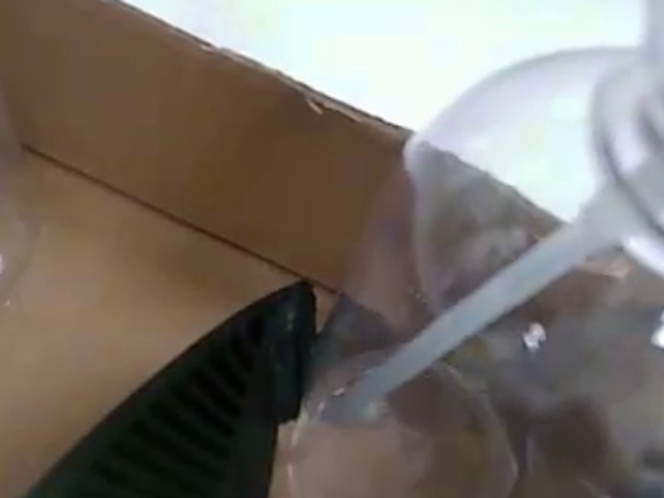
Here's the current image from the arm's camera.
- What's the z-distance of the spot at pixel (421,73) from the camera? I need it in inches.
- It's roughly 7.7 in from the lens.
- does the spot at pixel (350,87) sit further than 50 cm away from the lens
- no
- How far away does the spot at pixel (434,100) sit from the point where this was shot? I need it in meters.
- 0.192 m, roughly.
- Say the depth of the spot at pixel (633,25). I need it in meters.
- Approximately 0.212 m.
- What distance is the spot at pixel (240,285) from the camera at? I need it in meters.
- It's about 0.167 m away.
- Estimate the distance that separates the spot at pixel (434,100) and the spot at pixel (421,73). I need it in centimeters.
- Roughly 0.7 cm in a straight line.
